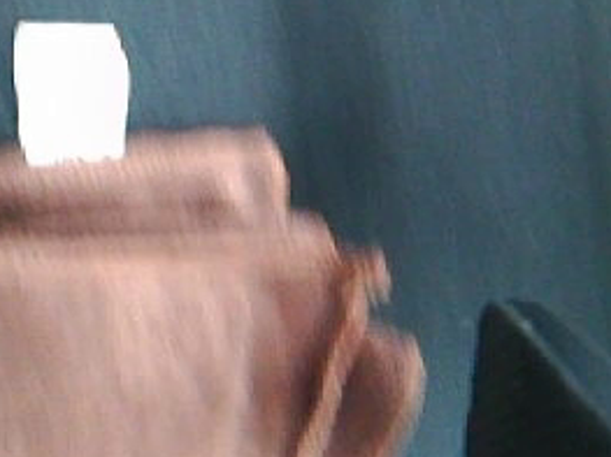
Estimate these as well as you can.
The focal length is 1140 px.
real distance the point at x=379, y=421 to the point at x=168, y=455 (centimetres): 7.9
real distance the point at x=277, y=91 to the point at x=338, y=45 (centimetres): 2.9
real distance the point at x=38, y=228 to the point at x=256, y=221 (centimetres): 6.9
